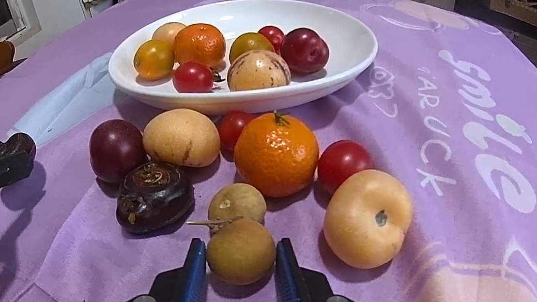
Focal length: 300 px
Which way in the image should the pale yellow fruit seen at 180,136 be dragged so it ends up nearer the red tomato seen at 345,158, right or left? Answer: Right.
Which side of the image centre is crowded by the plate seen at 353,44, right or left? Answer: Right.
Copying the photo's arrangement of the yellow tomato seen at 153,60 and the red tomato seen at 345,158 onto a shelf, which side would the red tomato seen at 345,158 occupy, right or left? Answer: Right.
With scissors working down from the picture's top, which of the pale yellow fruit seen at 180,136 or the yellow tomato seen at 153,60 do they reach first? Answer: The yellow tomato.
